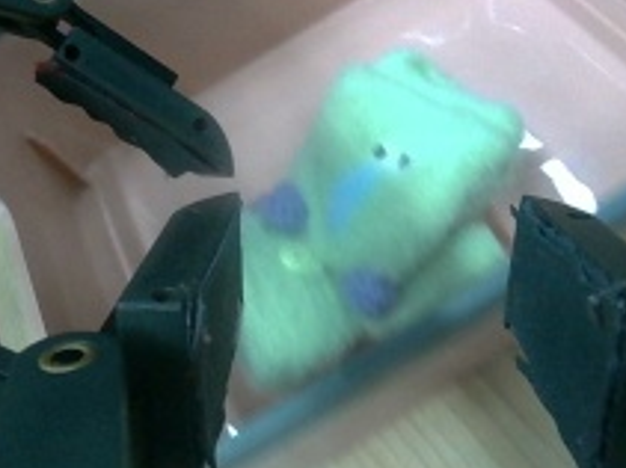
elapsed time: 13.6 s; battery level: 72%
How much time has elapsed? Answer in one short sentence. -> The elapsed time is 13.6 s.
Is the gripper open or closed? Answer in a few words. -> It is open.
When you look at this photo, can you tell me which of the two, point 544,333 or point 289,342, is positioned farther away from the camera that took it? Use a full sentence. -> Given point 544,333 and point 289,342, the farther one from the lens is point 289,342.
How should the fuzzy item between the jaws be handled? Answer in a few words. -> Pinch the soft fabric gently.
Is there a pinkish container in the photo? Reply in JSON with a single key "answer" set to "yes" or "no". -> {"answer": "yes"}
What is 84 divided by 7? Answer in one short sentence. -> 84 divided by 7 is 12.
